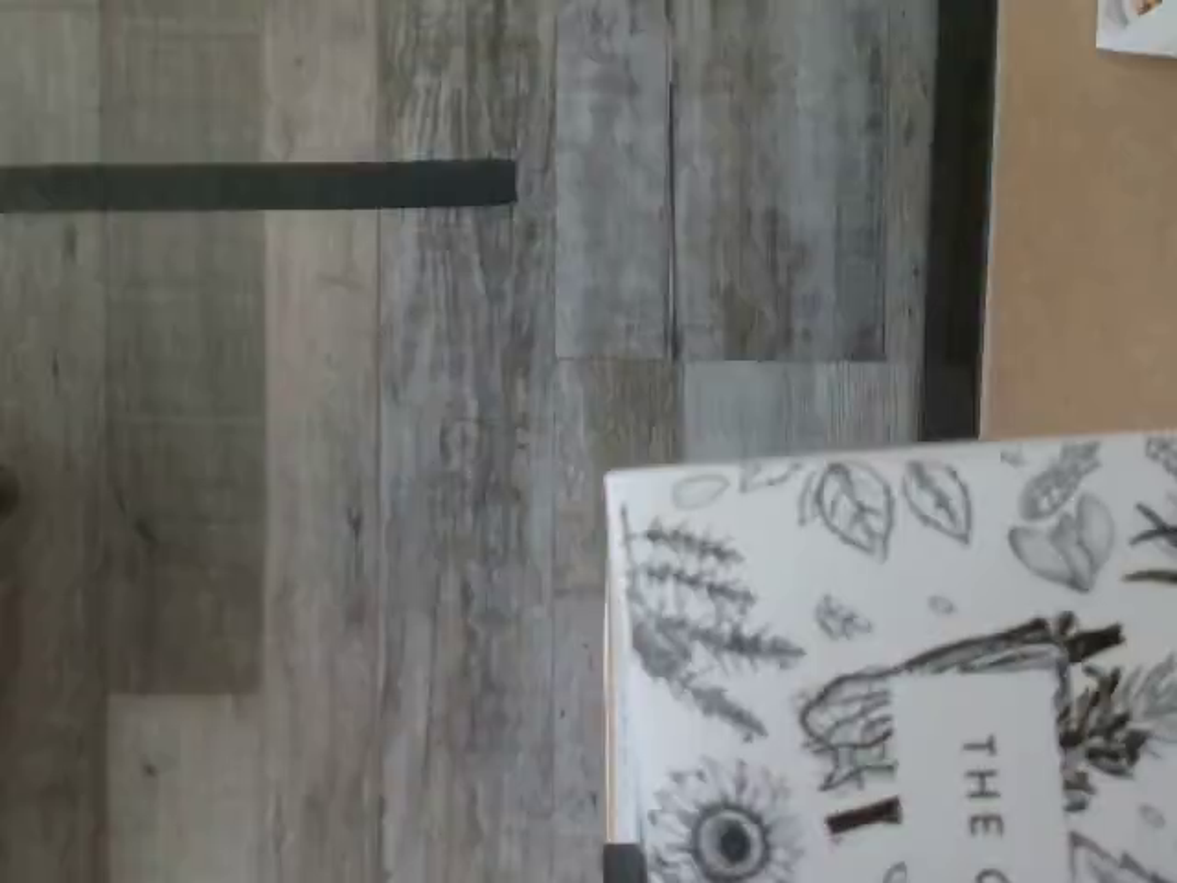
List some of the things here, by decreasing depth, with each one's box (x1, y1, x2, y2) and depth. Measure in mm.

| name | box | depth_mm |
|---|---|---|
| black tape strip | [0, 160, 517, 213] | 450 |
| brown cardboard box | [982, 0, 1177, 438] | 379 |

